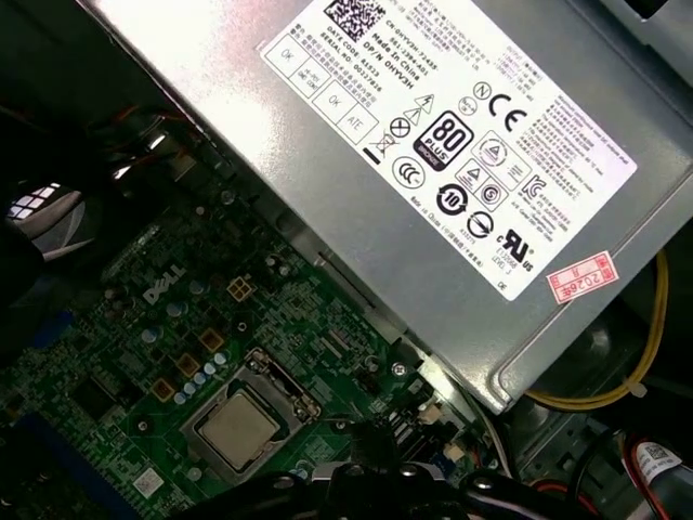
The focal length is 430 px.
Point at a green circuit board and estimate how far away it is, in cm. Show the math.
Pixel: (208, 287)
Edges: (110, 483), (317, 271)
Apparent span = sqrt((317 - 110)^2 + (483 - 271)^2) = 296 px
Real span ≈ 16.0 cm
Distance from the camera = focal length * real span / apparent span = 430 * 16.0 / 296 = 23.2 cm
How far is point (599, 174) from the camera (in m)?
0.095
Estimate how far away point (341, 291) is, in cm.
23.7
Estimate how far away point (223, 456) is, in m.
0.226
